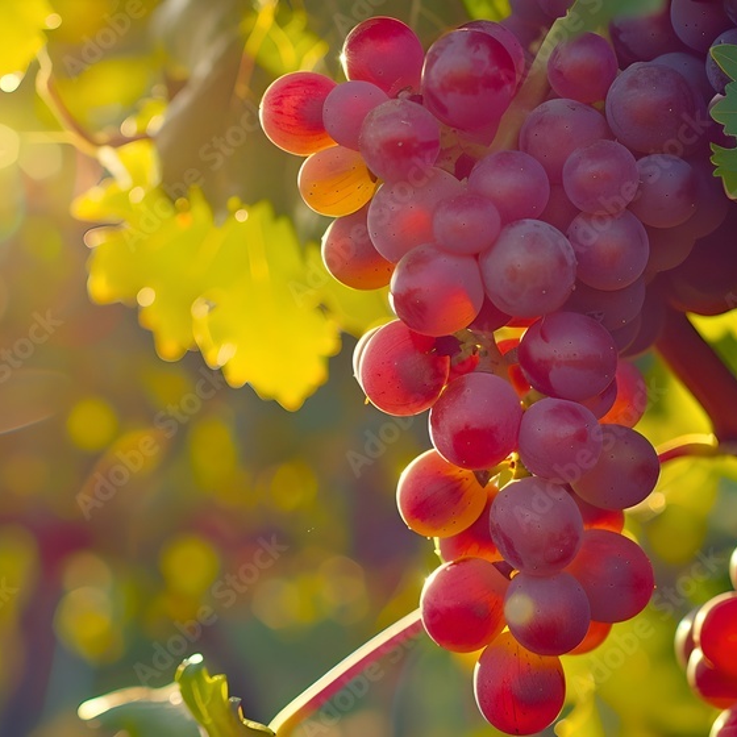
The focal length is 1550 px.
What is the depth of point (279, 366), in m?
0.478
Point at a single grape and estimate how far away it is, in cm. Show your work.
Pixel: (469, 80)
Opposite edges: (457, 29), (483, 138)
Size in pixels = sqrt((483 - 457)^2 + (138 - 29)^2) = 112 px
Physical size: about 2.1 cm
Distance from the camera = focal length * physical size / size in pixels = 1550 * 2.1 / 112 = 29.1 cm
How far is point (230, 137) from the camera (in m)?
0.404
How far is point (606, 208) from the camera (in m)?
0.290
